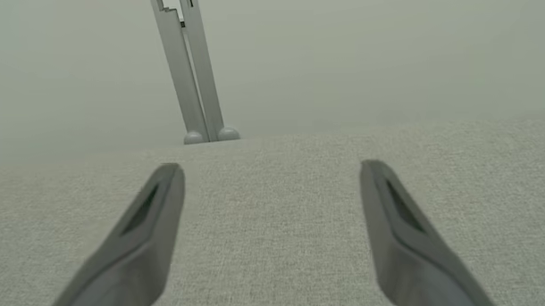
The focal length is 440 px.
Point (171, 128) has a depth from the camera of 83.2 cm.
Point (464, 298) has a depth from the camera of 7.3 cm.
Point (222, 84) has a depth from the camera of 78.3 cm.
